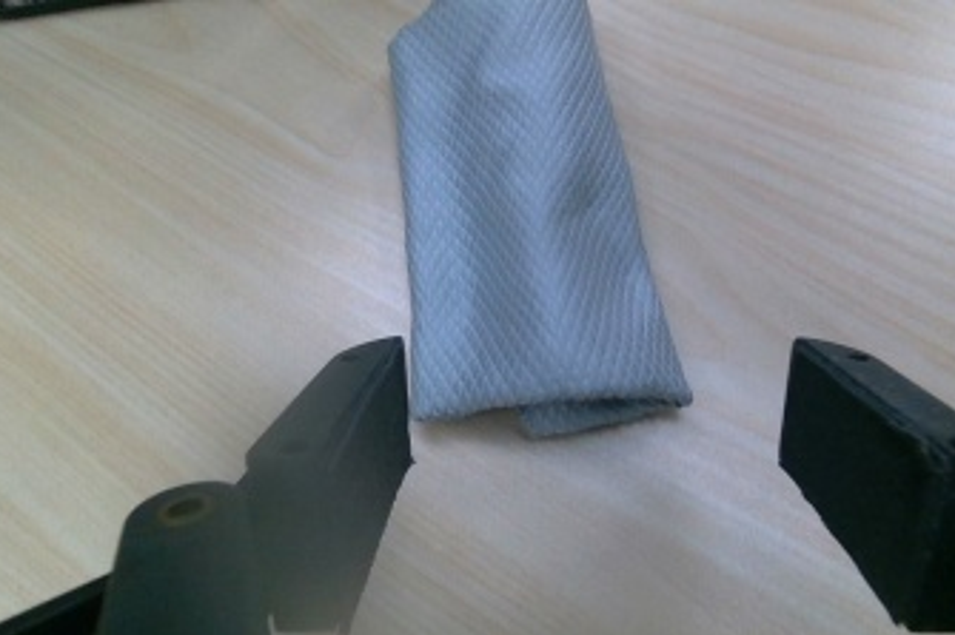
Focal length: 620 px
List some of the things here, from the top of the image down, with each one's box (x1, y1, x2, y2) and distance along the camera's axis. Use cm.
- gray folded cloth: [391, 0, 693, 436], 14.8 cm
- black plastic object: [239, 339, 413, 632], 8.2 cm

